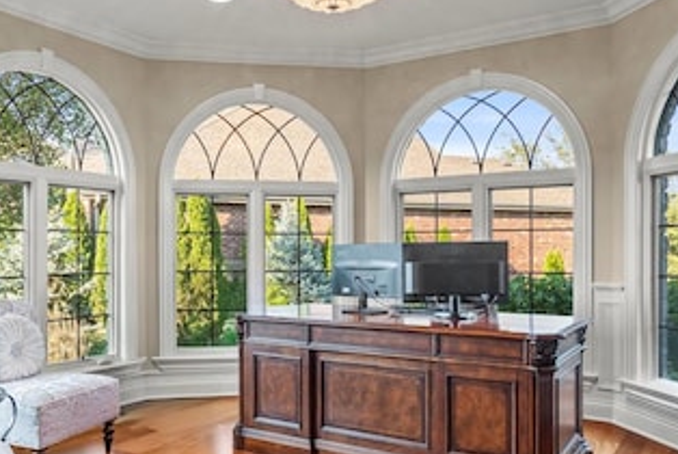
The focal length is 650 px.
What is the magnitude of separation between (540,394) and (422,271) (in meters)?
0.91

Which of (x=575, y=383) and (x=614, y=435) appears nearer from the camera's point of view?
(x=575, y=383)

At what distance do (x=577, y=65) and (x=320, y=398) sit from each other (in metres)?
3.09

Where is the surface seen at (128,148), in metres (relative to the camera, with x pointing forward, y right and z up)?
(5.13, -1.69, 0.62)

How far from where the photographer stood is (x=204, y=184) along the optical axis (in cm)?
546

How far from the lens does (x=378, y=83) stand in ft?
18.8

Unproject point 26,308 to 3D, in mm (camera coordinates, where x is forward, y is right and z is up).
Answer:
(4019, -2016, -523)

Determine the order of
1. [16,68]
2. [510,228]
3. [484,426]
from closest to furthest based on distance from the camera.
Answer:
[484,426]
[16,68]
[510,228]

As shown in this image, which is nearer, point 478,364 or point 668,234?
point 478,364

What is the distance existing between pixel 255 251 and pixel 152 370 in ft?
4.33

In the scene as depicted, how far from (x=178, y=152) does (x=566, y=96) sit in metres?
3.06

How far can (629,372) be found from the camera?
4.62 metres

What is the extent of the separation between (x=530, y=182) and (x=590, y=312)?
3.55ft

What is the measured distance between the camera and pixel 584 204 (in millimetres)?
4930

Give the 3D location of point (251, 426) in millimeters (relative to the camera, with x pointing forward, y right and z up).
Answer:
(4051, -565, -1278)

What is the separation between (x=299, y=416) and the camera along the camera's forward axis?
386cm

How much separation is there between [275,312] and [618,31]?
122 inches

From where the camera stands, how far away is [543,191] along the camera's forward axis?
5.19 metres

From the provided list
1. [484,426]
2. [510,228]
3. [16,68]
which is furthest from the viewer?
[510,228]

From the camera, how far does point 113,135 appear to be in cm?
509

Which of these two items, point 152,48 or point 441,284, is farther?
point 152,48

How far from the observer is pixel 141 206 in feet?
17.1

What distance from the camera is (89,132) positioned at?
197 inches
